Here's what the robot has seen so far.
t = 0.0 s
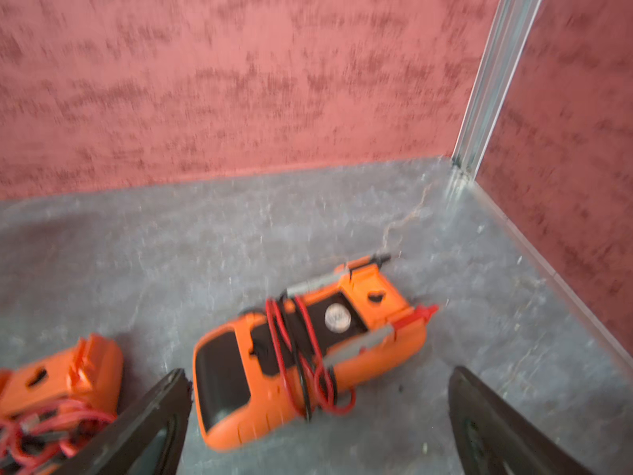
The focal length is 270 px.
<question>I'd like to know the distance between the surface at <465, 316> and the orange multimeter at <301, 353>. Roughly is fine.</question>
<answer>Straight line: 0.16 meters.</answer>
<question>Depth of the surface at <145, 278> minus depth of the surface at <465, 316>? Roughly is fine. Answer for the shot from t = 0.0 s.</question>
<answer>It's 0.05 meters farther away.</answer>
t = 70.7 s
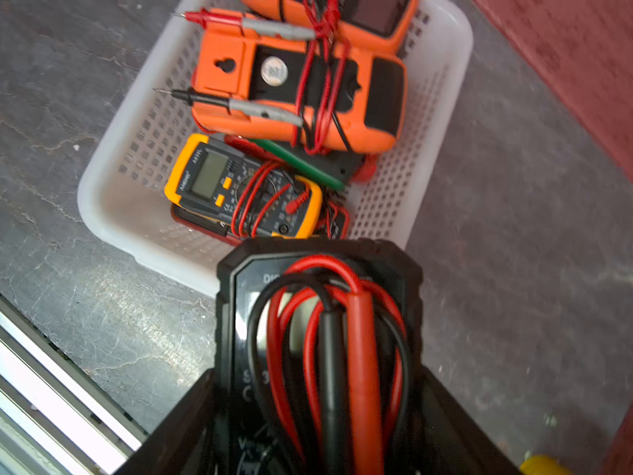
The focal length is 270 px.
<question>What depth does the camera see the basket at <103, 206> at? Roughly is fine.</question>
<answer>Roughly 0.21 meters from the viewpoint.</answer>
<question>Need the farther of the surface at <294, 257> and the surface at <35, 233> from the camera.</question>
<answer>It's the surface at <35, 233>.</answer>
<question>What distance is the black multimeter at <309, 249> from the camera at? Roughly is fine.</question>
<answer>I'd estimate 0.08 meters.</answer>
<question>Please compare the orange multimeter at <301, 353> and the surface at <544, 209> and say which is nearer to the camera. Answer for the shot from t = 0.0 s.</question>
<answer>The orange multimeter at <301, 353> is nearer the lens.</answer>
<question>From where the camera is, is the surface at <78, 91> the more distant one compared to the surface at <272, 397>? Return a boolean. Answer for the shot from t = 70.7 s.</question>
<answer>true</answer>
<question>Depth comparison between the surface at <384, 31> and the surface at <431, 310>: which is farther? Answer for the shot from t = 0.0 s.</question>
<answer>The farther one is the surface at <384, 31>.</answer>
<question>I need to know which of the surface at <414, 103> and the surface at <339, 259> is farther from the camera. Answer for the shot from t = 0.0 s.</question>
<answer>My answer is the surface at <414, 103>.</answer>
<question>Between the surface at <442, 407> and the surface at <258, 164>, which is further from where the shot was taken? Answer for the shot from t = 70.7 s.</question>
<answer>The surface at <258, 164> is more distant.</answer>
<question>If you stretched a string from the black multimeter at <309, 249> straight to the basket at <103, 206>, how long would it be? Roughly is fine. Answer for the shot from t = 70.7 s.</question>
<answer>Close to 0.21 meters.</answer>
